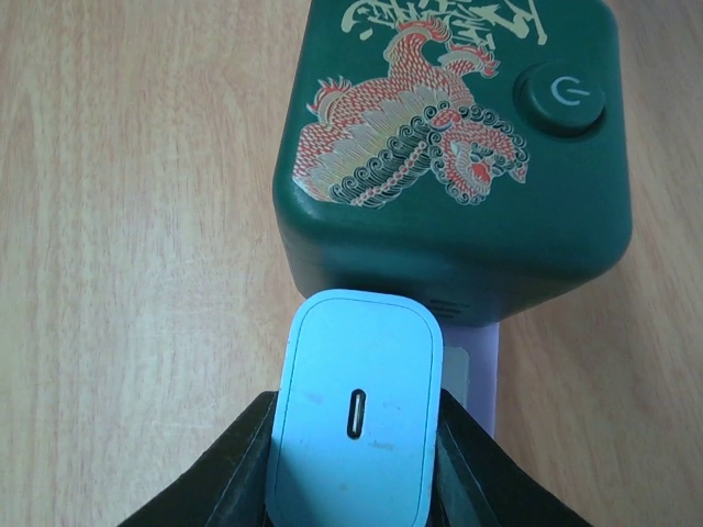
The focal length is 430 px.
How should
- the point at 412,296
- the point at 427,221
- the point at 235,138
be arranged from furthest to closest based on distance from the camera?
1. the point at 235,138
2. the point at 412,296
3. the point at 427,221

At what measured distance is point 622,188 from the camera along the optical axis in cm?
6.6

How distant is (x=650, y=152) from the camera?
16.7cm

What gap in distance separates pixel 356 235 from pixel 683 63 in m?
0.197

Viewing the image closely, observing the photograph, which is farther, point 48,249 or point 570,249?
point 48,249

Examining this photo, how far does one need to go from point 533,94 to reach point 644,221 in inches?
4.85

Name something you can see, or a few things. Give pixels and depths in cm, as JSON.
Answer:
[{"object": "pale blue plug", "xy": [353, 423], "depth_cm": 7.3}]

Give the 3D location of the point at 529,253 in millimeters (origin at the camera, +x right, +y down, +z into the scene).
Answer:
(27, -1, 63)

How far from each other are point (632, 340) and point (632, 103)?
3.80 inches

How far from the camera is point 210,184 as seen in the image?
0.546 ft

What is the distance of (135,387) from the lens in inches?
5.73

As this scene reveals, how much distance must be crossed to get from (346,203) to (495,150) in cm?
2.5

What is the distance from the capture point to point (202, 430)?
0.141m

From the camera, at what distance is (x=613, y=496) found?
0.133 m

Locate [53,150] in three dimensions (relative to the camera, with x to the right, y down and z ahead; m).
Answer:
(-0.119, -0.044, 0.173)

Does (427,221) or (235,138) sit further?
(235,138)

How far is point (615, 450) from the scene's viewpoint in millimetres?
137

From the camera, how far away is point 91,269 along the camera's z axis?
0.158m
